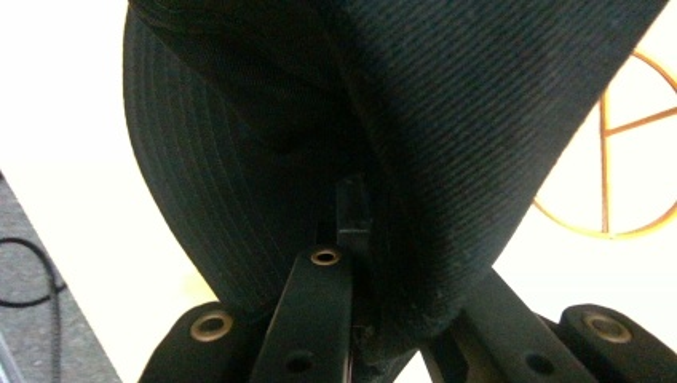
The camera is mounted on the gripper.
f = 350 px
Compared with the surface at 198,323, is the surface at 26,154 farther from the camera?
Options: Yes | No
Yes

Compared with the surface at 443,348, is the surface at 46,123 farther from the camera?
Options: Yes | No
Yes

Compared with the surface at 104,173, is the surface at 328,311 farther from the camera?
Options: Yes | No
No

